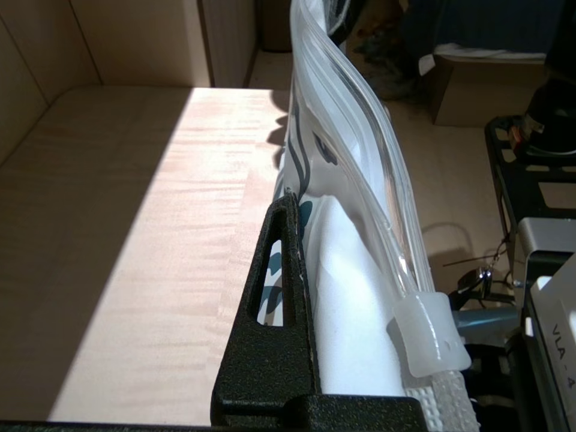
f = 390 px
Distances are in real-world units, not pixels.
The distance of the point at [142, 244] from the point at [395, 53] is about 1658 mm.
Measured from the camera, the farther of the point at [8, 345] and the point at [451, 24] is the point at [451, 24].
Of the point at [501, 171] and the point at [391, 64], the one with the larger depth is the point at [391, 64].
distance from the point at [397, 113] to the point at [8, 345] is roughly 1460 mm
